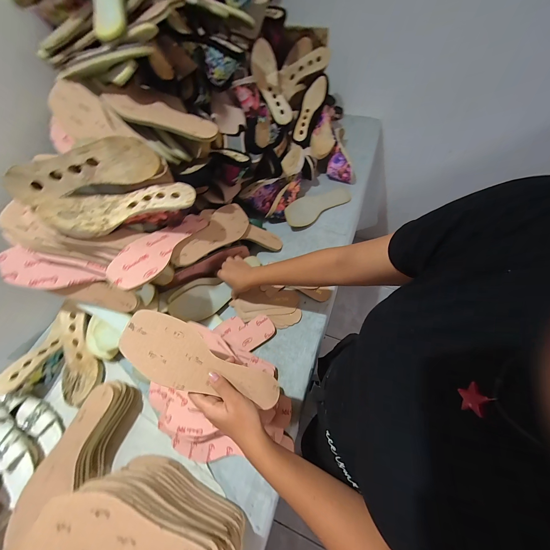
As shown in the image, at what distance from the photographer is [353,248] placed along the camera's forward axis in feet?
1.257

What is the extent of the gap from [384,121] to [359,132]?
0.366 feet

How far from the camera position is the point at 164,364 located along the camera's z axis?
12.81 inches

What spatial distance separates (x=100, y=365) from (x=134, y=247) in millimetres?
328

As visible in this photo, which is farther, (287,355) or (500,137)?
(500,137)

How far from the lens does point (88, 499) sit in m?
0.315

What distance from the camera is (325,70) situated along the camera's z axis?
76.6 cm

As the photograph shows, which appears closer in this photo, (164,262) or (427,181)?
(164,262)

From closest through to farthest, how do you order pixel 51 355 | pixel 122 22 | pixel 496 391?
pixel 496 391 → pixel 122 22 → pixel 51 355

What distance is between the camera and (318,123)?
78.1cm

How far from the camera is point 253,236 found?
64.4cm

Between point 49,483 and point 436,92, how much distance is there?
5.292ft

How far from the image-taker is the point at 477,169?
1.440m

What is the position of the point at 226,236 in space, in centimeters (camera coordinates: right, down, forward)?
(-11.7, -9.2, 57.8)

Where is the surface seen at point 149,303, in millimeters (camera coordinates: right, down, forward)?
(-287, 65, 547)

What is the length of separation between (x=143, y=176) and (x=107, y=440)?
1.735 ft

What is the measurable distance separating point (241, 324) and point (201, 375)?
25.7 centimetres

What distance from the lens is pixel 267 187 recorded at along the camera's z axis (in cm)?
68.7

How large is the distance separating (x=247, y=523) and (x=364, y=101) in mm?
1301

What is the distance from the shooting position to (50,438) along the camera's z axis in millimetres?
494

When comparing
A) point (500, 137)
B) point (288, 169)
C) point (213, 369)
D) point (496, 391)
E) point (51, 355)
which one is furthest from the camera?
point (500, 137)

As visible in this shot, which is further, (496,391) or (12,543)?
(12,543)

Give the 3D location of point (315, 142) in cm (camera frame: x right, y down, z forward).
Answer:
(12.9, -42.1, 76.0)
